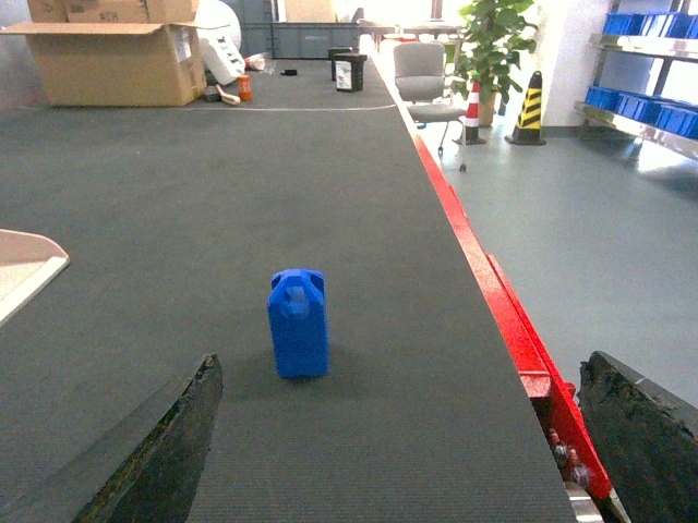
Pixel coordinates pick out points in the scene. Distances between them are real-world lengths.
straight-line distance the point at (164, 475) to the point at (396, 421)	29.7cm.
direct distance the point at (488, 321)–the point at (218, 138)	90.0cm.
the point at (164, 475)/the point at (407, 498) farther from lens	The point at (407, 498).
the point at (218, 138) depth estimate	110.5cm.
